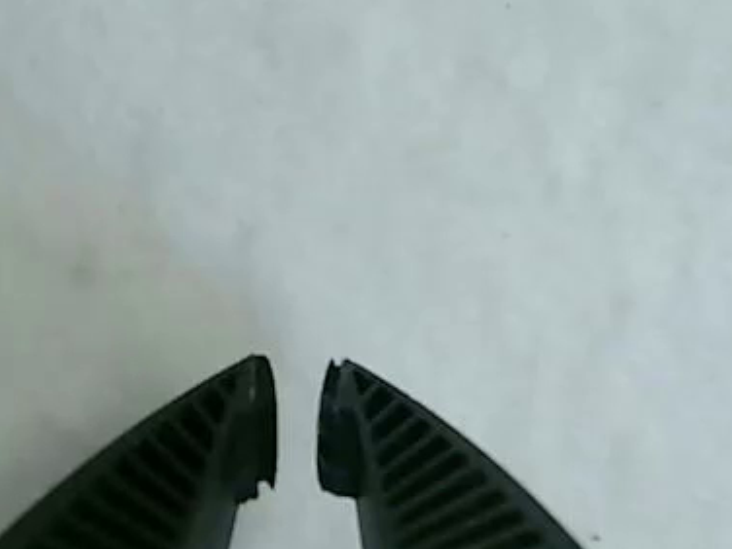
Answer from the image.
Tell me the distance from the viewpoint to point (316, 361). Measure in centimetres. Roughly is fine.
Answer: 16 centimetres
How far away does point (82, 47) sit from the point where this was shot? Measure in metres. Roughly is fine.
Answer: 0.15 metres
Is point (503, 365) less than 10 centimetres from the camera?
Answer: no
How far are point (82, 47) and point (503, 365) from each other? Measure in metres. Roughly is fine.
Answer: 0.10 metres
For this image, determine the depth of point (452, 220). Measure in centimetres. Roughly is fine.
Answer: 17 centimetres
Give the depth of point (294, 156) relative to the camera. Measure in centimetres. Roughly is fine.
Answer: 16 centimetres
